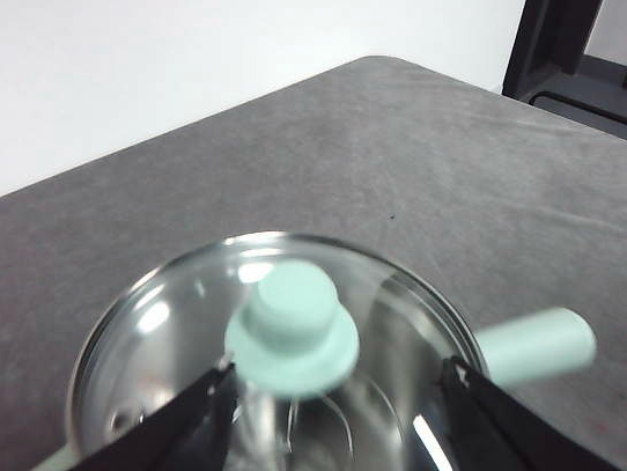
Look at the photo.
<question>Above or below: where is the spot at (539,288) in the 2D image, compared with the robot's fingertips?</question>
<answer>above</answer>
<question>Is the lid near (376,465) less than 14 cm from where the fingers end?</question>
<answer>yes</answer>
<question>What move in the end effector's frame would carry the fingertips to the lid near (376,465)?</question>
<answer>1.3 cm right; 7.7 cm down; 5.4 cm forward</answer>
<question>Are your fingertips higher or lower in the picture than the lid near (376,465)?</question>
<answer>higher</answer>
